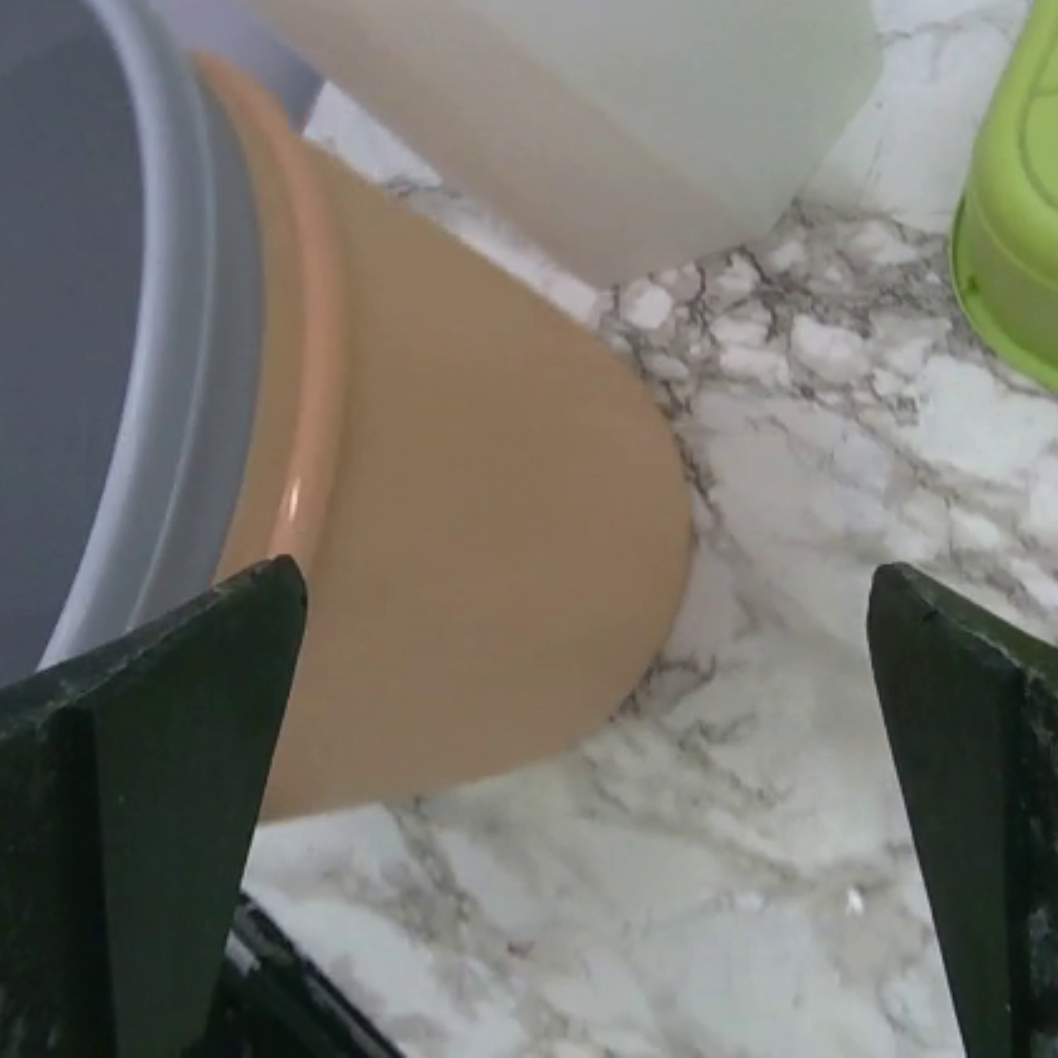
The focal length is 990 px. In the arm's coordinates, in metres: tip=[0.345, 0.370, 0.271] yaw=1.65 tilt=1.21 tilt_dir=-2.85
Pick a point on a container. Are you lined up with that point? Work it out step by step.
Container: pixel (623, 39)
Spot straight below the gripper: (951, 681)
Gap right in the picture: about -0.057 m
Gap up in the picture: about 0.210 m
Picture right, in the arm's axes = (cos(yaw), sin(yaw)) = (cos(1.65), sin(1.65)) = (-0.079, 0.997)
Picture up, in the arm's axes = (-sin(yaw), cos(yaw)) = (-0.997, -0.079)
Move = gap right * picture right + gap up * picture up = -0.057 * (-0.079, 0.997) + 0.210 * (-0.997, -0.079) = (-0.205, -0.073) m
New position = tip + move = (0.345, 0.370) + (-0.205, -0.073) = (0.140, 0.297) m
Length of the move = sqrt((-0.205)^2 + (-0.073)^2) = 0.218 m
Lined up (within 0.02 m)? 0.218 >= 0.02, so no
